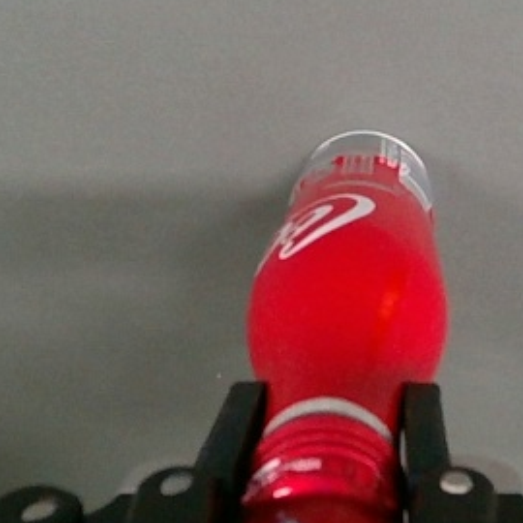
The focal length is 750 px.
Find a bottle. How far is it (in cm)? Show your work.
Location: (345, 303)
Opposite edges: (255, 370), (435, 375)
Size in pixels = √((435 - 255)² + (375 - 370)²) = 180 px
True size ≈ 3.8 cm
Depth = focal length × true size / size in pixels = 750 × 3.8 / 180 = 15.8 cm
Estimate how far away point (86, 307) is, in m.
0.31
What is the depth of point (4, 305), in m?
0.31
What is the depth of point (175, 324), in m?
0.31
